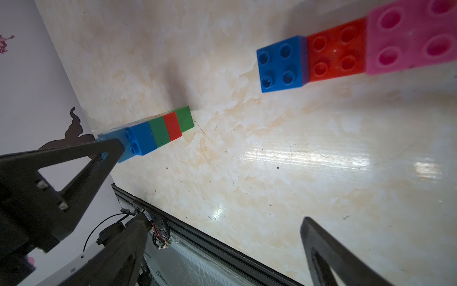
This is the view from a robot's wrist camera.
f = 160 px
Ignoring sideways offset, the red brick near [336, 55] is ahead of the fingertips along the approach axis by 62mm.
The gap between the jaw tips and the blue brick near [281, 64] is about 111mm.
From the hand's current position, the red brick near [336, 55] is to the right.
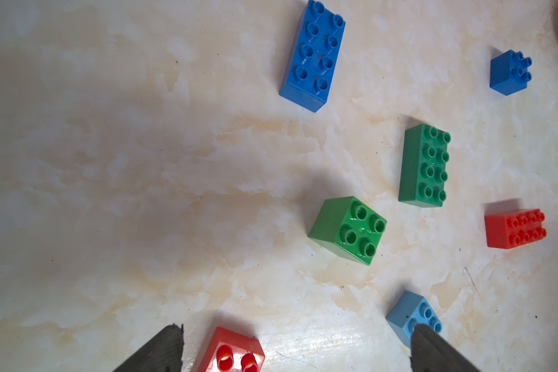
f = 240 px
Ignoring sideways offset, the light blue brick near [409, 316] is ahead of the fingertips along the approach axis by 70mm.
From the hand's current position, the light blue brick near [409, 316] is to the right.
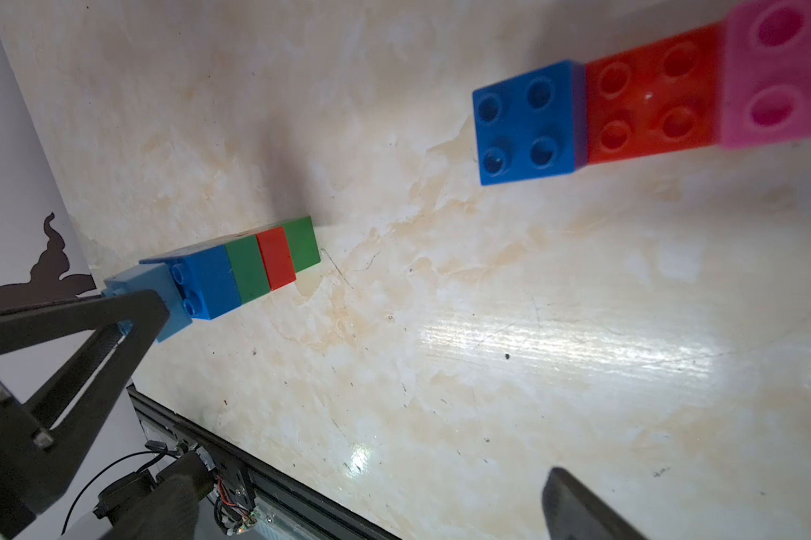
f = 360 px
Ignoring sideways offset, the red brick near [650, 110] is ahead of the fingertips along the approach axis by 64mm.
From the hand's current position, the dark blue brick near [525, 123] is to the right.
